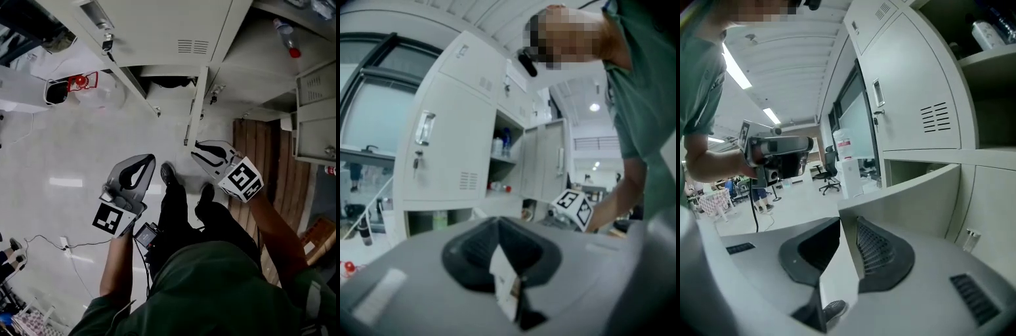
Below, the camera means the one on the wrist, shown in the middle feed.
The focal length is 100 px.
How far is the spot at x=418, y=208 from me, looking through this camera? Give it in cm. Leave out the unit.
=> 20.8
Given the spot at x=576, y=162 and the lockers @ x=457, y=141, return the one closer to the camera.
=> lockers @ x=457, y=141
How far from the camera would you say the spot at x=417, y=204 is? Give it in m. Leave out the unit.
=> 0.207
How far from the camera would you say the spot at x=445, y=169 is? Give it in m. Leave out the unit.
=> 0.272
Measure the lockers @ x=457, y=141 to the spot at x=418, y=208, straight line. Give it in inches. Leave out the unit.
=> 9.7
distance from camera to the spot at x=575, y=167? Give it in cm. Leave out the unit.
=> 550.3
